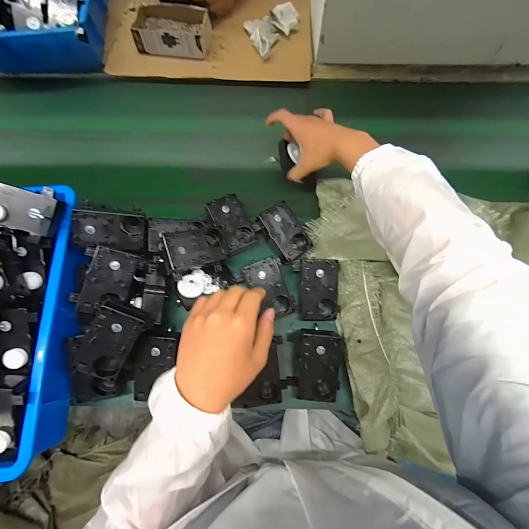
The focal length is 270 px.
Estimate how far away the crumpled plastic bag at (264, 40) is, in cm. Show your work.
Edges: (245, 21), (266, 59)
True size: about 11.2 cm
Size in pixels = sqrt((266 - 245)^2 + (59 - 21)^2) = 43 px
Depth = focal length * true size / size in pixels = 270 * 11.2 / 43 = 70.3 cm
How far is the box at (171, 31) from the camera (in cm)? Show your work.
Edges: (130, 27), (211, 34)
True size: about 20.7 cm
Size in pixels = sqrt((211 - 130)^2 + (34 - 27)^2) = 81 px
Depth = focal length * true size / size in pixels = 270 * 20.7 / 81 = 69.0 cm
